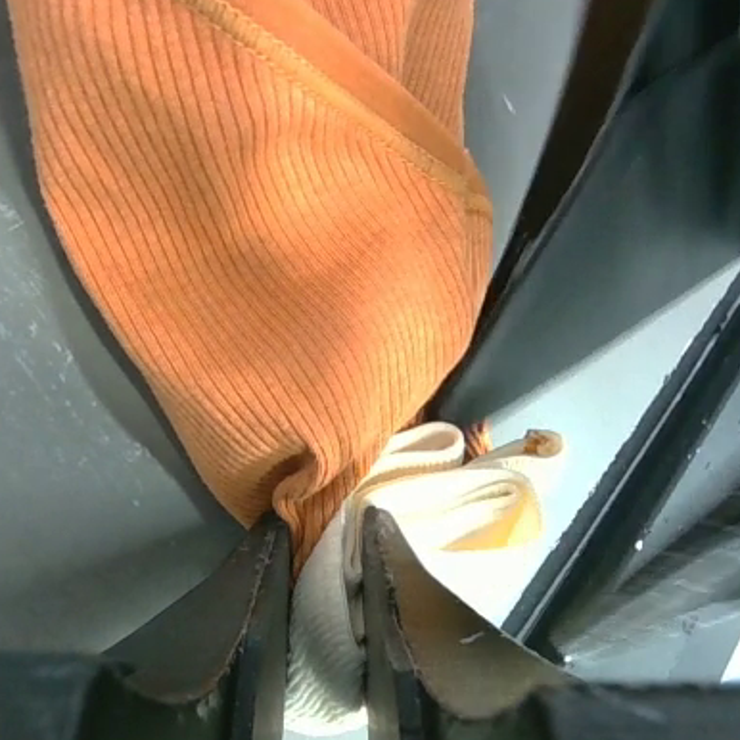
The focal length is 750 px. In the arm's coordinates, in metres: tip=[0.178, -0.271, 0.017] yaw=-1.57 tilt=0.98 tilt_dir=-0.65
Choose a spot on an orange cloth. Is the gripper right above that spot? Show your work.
Orange cloth: at (263, 186)
Spot straight below the gripper: (291, 519)
Offset right in the picture ~ -0.023 m
Offset up in the picture ~ 0.061 m
Picture right, in the arm's axes = (cos(yaw), sin(yaw)) = (cos(-1.57), sin(-1.57)) = (0.001, -1.000)
Picture up, in the arm's axes = (-sin(yaw), cos(yaw)) = (1.000, 0.001)
Move = offset right * picture right + offset up * picture up = -0.023 * (0.001, -1.000) + 0.061 * (1.000, 0.001) = (0.061, 0.023) m
New position = tip + move = (0.178, -0.271) + (0.061, 0.023) = (0.239, -0.248) m
Distance to move = sqrt(0.061**2 + 0.023**2) = 0.065 m
Lined up (within 0.02 m)? 0.065 >= 0.02, so no
